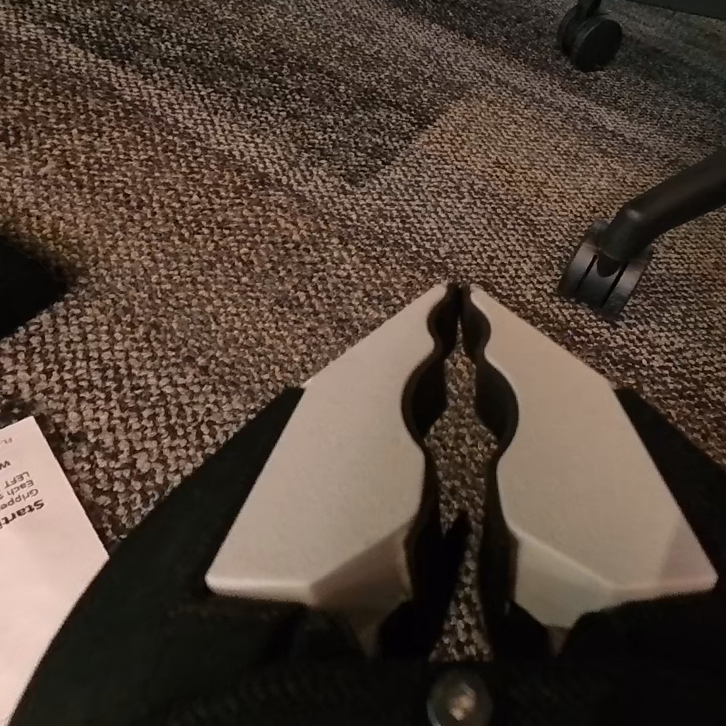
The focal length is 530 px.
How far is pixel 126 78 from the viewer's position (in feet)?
1.557

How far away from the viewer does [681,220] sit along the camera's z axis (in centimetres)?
28.3

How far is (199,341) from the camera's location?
0.335 metres

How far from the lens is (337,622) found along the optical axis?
2.51 inches

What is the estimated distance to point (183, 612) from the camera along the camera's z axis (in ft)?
0.223

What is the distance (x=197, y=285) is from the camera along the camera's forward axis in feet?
1.173

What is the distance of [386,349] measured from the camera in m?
0.108

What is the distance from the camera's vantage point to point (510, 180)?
0.442m

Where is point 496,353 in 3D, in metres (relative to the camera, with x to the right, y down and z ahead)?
(0.028, -0.002, 0.102)

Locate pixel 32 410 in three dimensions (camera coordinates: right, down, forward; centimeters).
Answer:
(-15.8, 2.2, 30.7)

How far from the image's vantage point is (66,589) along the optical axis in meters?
0.260
